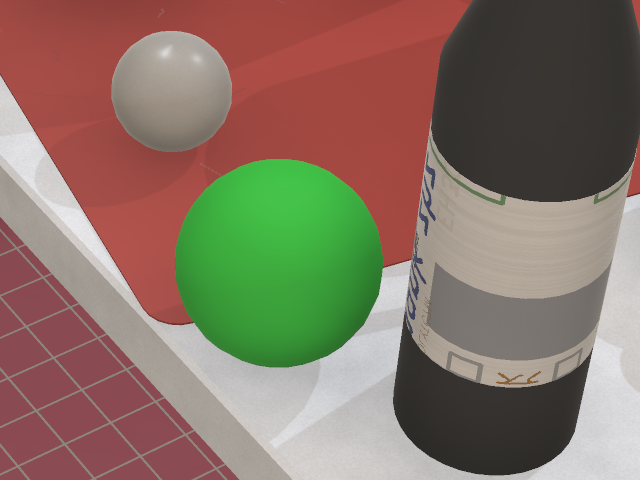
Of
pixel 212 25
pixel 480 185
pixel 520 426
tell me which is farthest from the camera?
pixel 212 25

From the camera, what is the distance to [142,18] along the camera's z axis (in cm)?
89.0

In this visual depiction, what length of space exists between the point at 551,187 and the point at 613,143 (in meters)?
0.021

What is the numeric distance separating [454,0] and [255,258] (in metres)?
0.235

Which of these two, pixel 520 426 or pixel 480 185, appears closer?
pixel 480 185

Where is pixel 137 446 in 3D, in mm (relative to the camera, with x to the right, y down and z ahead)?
(-129, 146, 1647)

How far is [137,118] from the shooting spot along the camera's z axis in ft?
2.654

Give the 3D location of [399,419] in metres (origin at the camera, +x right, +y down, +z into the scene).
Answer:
(0.025, 0.057, 0.743)

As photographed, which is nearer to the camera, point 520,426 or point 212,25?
point 520,426

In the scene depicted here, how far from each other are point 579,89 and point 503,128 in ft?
0.077

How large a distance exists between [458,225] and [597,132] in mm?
54

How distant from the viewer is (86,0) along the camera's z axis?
2.937 feet

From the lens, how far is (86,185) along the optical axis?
32.14 inches

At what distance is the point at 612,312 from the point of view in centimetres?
79.0

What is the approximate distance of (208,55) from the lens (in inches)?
32.00

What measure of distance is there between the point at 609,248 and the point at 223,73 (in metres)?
0.187

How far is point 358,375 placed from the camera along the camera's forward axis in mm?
759

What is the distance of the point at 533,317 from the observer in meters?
0.684

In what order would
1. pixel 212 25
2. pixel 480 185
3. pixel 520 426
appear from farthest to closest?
pixel 212 25 → pixel 520 426 → pixel 480 185

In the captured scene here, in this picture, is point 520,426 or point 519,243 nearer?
point 519,243

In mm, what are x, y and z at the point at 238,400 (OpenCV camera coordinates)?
(-26, 52, 747)

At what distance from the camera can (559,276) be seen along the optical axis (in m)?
0.675

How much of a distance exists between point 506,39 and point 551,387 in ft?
0.418
